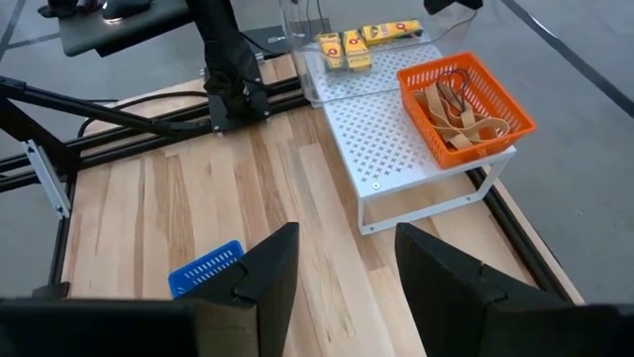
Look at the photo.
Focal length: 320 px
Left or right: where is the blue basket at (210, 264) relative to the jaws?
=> left
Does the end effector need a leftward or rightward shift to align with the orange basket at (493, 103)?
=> right
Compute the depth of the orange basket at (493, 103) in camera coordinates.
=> 42.2 cm
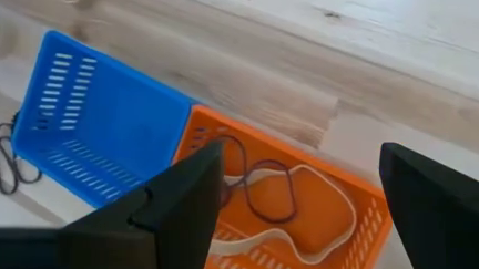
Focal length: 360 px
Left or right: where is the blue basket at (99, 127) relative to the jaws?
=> left
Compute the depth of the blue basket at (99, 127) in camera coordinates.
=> 34.9 cm
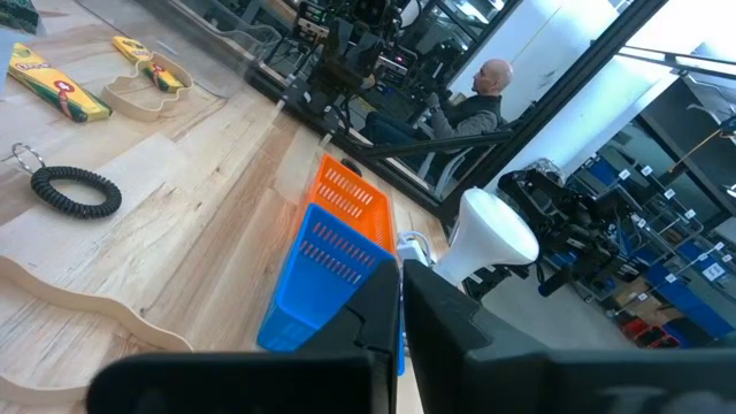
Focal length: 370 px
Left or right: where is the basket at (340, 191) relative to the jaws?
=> left
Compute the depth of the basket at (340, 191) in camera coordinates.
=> 53.3 cm
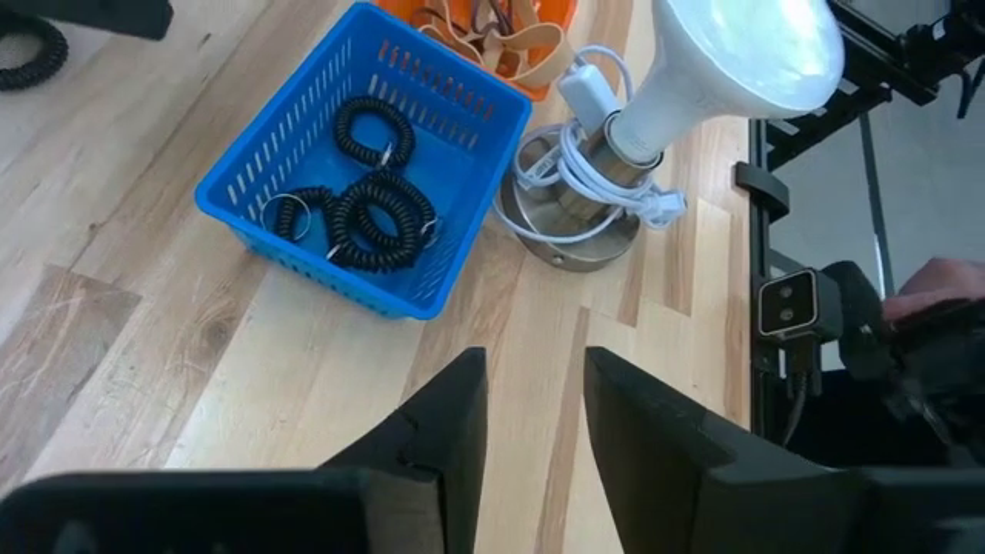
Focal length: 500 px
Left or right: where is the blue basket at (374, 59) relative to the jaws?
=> left
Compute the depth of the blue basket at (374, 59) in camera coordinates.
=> 29.3 cm
